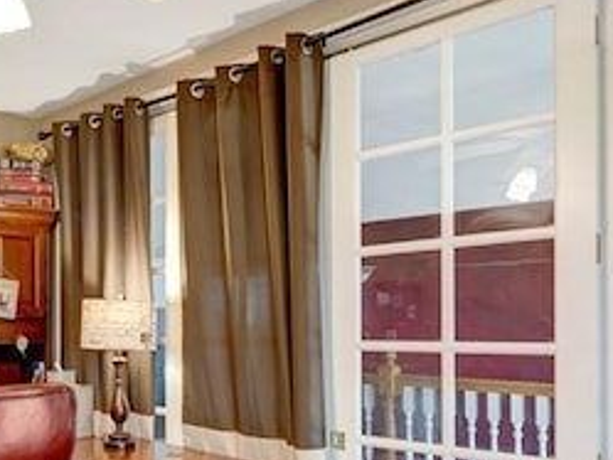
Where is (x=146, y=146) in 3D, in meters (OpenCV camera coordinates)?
(-0.75, -0.38, 3.31)

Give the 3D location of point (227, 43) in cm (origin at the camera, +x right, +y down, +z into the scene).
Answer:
(-35, -76, 313)

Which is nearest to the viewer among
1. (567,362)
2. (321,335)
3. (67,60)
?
(567,362)

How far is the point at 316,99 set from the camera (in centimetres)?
276

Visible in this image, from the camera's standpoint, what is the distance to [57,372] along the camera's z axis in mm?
3497

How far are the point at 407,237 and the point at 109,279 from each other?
57.1 inches

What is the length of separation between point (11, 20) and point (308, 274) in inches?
54.6

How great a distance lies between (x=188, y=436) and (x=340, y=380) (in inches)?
30.3

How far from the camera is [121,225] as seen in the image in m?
3.34

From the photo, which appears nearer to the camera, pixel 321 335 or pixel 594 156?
pixel 594 156

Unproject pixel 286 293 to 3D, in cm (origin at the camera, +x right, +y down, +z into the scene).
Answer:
(-9, 24, 269)

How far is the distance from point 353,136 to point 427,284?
23.9 inches

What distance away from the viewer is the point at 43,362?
3569 millimetres

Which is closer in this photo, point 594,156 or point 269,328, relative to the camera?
point 594,156

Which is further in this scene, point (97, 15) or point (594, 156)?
point (97, 15)

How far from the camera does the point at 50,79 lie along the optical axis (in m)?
3.42

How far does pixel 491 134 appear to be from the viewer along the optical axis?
2.48 meters

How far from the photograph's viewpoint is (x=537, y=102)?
7.92ft

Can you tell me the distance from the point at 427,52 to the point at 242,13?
730 mm

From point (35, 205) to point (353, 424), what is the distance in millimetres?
2005

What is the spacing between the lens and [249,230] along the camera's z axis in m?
2.86

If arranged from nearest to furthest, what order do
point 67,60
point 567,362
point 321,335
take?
point 567,362
point 321,335
point 67,60

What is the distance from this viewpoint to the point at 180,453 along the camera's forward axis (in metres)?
2.93
